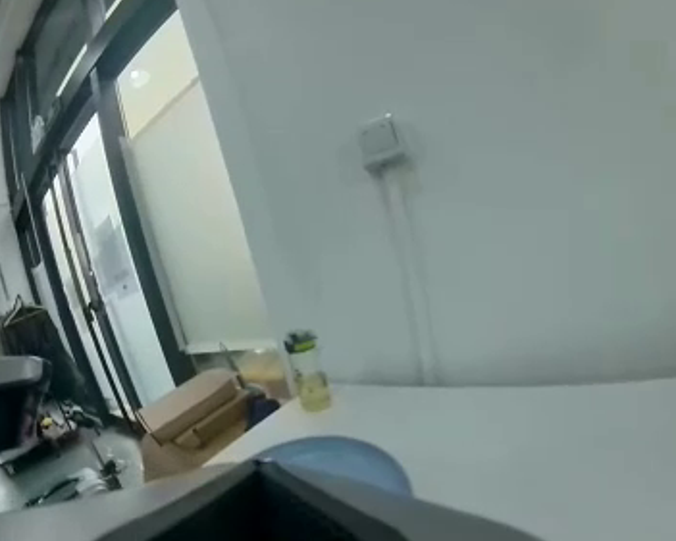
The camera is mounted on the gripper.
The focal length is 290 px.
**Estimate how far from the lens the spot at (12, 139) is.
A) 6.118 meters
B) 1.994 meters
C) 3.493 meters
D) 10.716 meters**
B)

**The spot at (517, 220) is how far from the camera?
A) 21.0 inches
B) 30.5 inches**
A)

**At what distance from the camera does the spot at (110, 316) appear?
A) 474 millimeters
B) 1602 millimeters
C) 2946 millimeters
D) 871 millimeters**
B)

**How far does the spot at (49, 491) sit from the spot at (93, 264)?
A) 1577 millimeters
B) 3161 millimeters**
A)

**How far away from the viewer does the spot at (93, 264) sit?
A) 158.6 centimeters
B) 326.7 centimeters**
A)

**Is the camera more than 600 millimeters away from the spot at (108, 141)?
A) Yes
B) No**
A)

